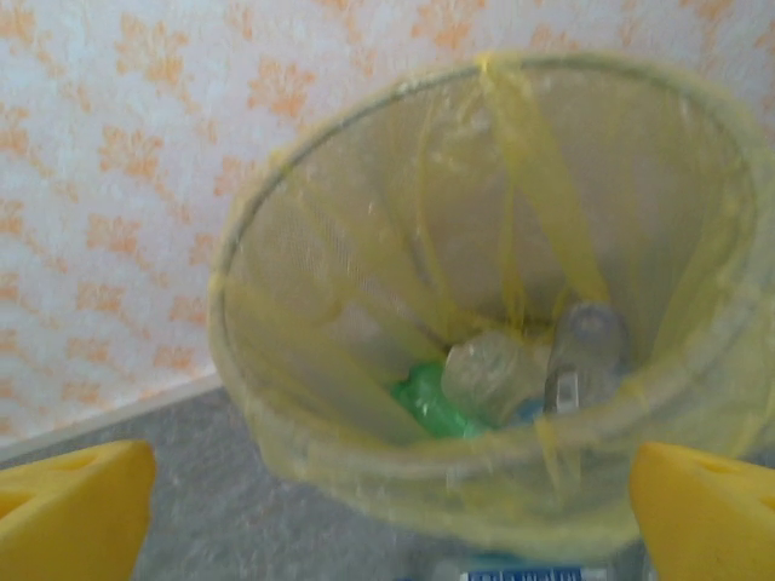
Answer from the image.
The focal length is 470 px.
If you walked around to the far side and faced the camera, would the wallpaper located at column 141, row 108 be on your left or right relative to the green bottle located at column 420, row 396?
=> Right
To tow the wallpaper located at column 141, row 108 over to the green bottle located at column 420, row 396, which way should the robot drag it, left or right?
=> Right
